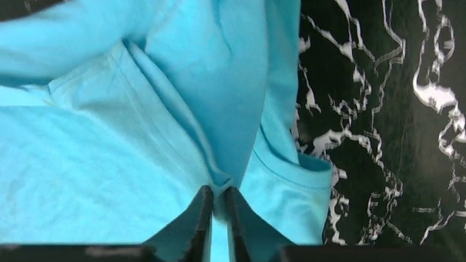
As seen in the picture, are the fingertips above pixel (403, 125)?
No.
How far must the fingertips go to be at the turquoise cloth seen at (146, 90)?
4.5 in.
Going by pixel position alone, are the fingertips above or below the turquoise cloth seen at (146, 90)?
Below.
